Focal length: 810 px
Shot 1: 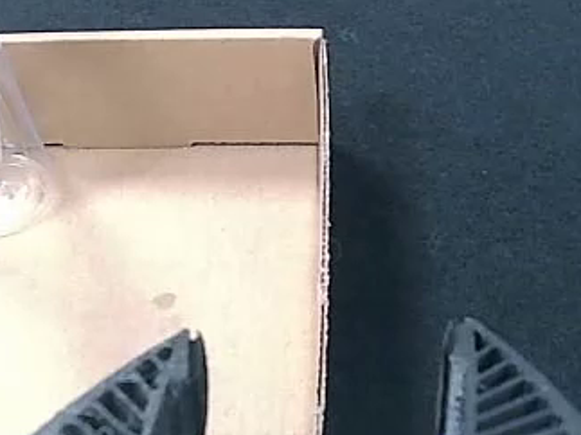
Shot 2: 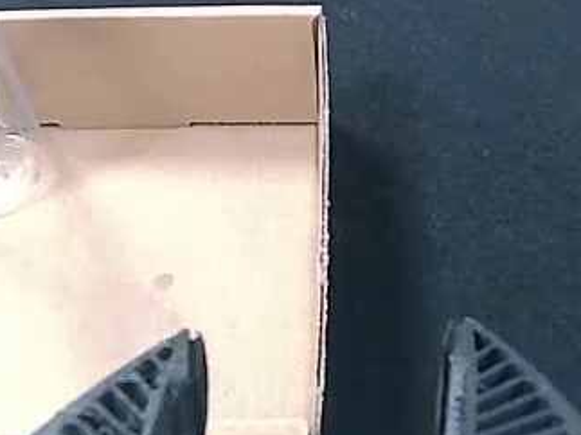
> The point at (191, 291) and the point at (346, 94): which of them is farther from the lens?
The point at (346, 94)
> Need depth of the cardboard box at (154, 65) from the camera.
26.3 centimetres
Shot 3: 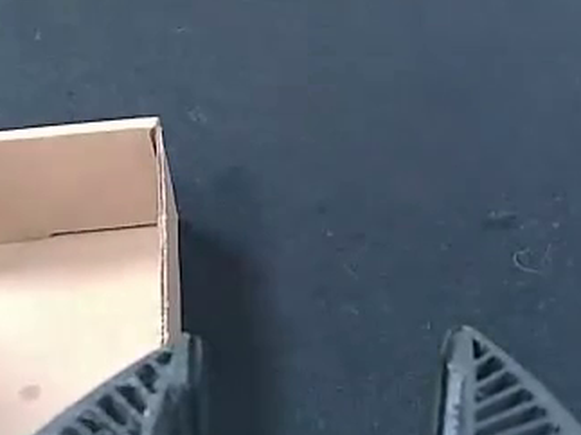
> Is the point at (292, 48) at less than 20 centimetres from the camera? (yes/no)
No
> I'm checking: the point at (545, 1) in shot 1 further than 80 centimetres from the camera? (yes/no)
No
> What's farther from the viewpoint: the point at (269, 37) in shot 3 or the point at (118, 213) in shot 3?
The point at (269, 37) in shot 3
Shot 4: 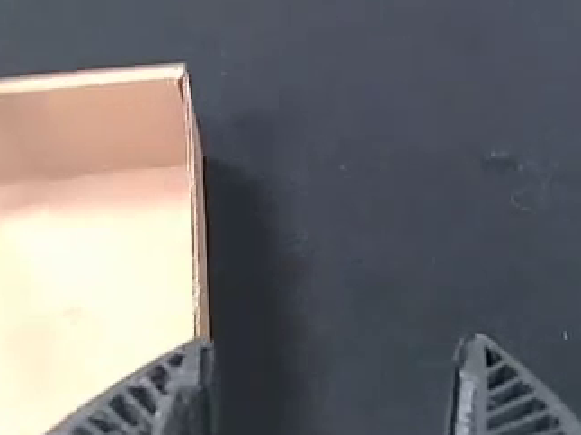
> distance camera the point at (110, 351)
27.9 centimetres
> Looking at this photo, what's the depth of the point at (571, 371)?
26.6 centimetres
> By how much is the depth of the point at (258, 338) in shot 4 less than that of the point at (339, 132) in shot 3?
4.6 centimetres
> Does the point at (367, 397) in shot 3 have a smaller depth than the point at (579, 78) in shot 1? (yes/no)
Yes
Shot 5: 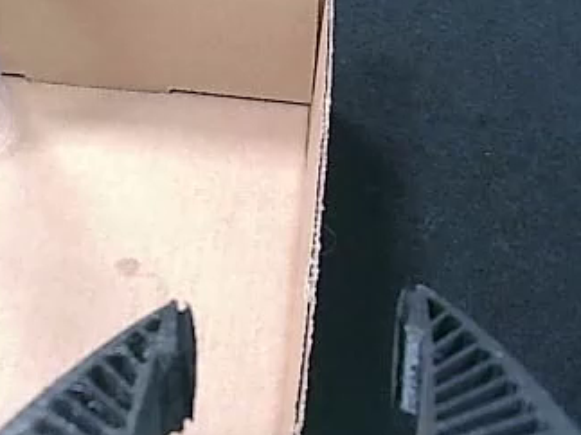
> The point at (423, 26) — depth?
28.5 centimetres
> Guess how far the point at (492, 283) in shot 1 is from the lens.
25.2 centimetres
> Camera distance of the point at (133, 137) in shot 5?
25.0 centimetres
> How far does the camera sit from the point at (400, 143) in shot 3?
31.9 centimetres
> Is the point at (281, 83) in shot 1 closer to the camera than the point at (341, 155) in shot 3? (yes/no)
Yes
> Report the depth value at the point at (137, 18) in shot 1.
33.8 centimetres
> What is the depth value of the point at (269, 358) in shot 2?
23.1 centimetres
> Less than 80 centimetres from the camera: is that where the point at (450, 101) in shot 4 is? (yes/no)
Yes
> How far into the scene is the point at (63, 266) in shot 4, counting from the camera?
29.8 centimetres
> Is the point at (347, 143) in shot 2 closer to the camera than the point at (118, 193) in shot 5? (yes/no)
No
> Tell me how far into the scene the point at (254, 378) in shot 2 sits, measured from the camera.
22.8 centimetres
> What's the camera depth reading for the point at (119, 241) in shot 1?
26.7 centimetres
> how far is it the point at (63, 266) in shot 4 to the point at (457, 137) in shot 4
15.8 centimetres
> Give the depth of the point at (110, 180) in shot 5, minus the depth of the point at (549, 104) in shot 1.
-5.4 centimetres
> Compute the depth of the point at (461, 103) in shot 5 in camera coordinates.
26.5 centimetres
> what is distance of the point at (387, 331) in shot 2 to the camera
23.7 centimetres
